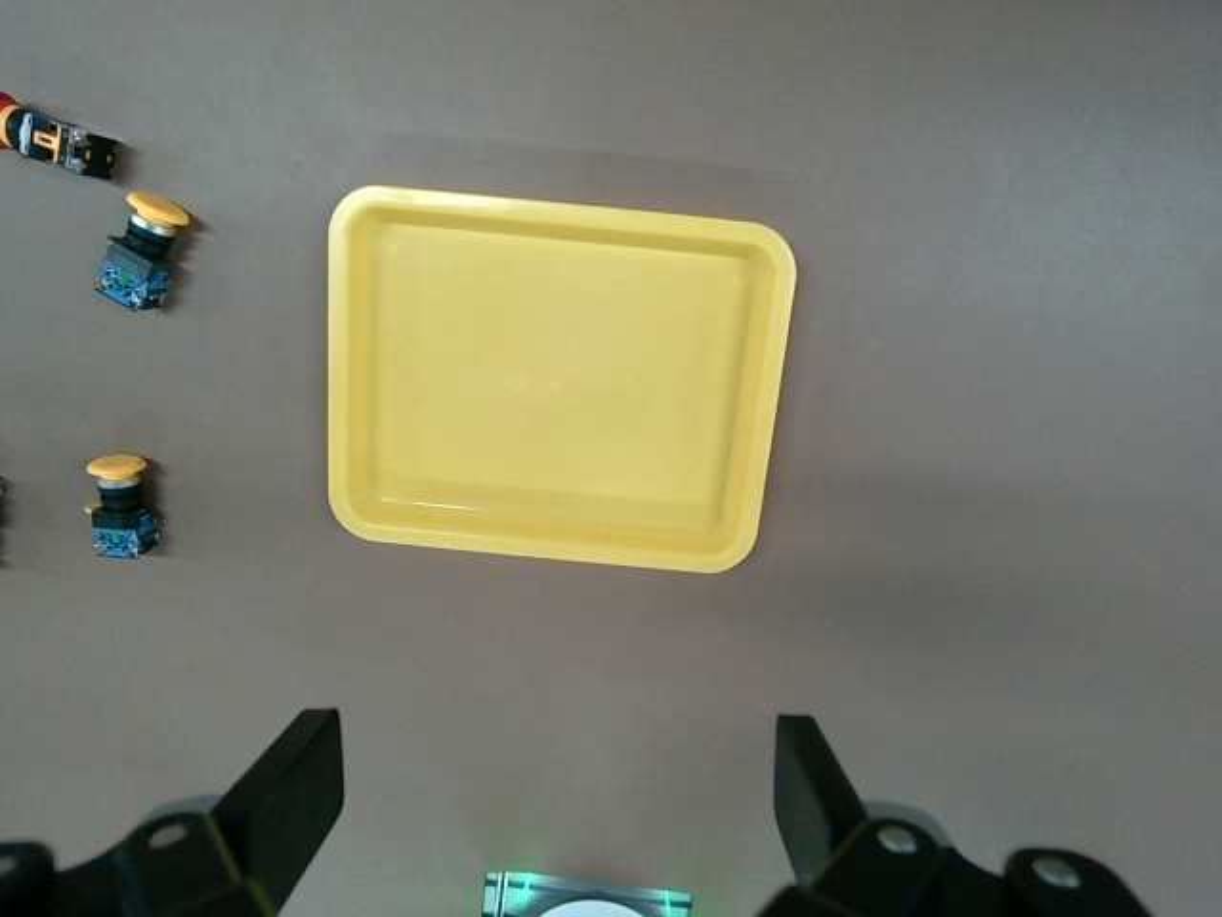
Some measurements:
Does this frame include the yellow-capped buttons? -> yes
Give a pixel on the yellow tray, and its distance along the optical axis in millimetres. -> column 558, row 377, 572 mm
